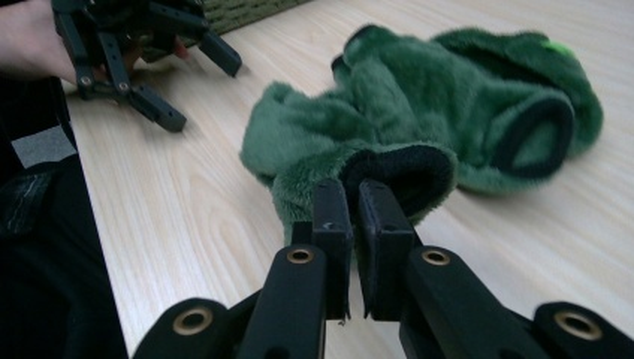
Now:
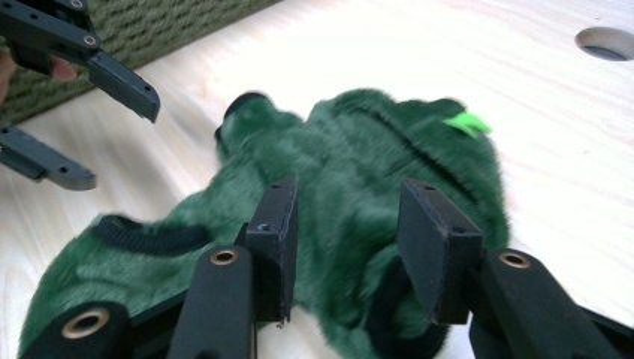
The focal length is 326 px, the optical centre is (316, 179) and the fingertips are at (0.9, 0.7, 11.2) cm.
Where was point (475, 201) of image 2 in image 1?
[568, 94]
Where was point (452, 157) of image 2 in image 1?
[542, 61]
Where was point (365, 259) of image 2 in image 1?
[490, 119]
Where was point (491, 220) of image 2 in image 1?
[586, 108]
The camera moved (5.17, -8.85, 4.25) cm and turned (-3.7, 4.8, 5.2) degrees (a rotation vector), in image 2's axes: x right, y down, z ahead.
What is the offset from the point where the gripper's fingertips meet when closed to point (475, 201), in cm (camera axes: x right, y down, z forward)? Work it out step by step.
Match in image 1: (568, 94)
Lens distortion: small
With the camera's turn undone = (568, 94) rotated by (3.7, -4.8, -5.2) degrees = (522, 56)
Shift in y = 56 − 201 = -145 px
Pixels from centre = 56 − 179 = -123 px
Depth = (focal length × move down − pixels from centre × move ahead) ÷ shift = (326 × (-8.85) − (-123) × 4.25) ÷ (-145) = (-2885.1 − (-522.75)) ÷ (-145) = -2362.35 ÷ (-145) = 16.3 cm
Right of the camera = (x − centre x) × depth ÷ focal length = (475 − 316) × 16.3 ÷ 326 = 8.0 cm
Down from the camera = (y − centre y) × depth ÷ focal length = (201 − 179) × 16.3 ÷ 326 = 1.1 cm
From the fingertips = (right, down, depth) − fingertips = (8.0, 1.1, 16.3) − (0.9, 0.7, 11.2) = (7.1, 0.4, 5.1) cm
Would closing now pinch that exact spot? no
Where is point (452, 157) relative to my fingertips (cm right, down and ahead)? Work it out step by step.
Match in image 1: (542, 61)
Lens distortion: small
With the camera's turn undone = (542, 61) rotated by (3.7, -4.8, -5.2) degrees = (497, 25)
Shift in y = 25 − 157 = -132 px
Pixels from centre = 25 − 179 = -154 px
Depth = (focal length × move down − pixels from centre × move ahead) ÷ shift = (326 × (-8.85) − (-154) × 4.25) ÷ (-132) = (-2885.1 − (-654.5)) ÷ (-132) = -2230.6 ÷ (-132) = 16.9 cm
Right of the camera = (x − centre x) × depth ÷ focal length = (452 − 316) × 16.9 ÷ 326 = 7.1 cm
Down from the camera = (y − centre y) × depth ÷ focal length = (157 − 179) × 16.9 ÷ 326 = -1.1 cm
From the fingertips = (right, down, depth) − fingertips = (7.1, -1.1, 16.9) − (0.9, 0.7, 11.2) = (6.2, -1.8, 5.7) cm
Would closing now pinch that exact spot? no
